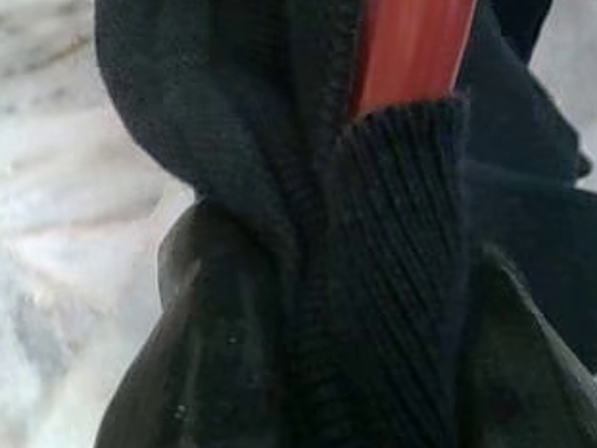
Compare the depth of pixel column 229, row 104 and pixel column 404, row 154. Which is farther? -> pixel column 229, row 104
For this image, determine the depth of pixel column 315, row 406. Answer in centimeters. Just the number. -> 6.4
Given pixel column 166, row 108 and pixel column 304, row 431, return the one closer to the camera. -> pixel column 304, row 431
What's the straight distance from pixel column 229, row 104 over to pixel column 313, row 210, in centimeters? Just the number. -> 2.1
